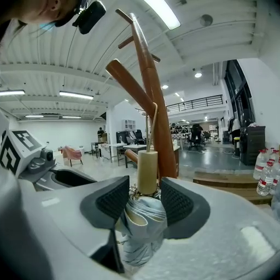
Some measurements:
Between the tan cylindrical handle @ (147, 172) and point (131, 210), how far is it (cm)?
5.5
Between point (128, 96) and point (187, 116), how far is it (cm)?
488.8
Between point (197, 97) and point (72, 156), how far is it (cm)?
838.6
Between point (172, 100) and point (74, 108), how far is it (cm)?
687.6
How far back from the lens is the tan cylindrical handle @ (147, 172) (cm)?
10.7
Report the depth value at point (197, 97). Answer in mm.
4879
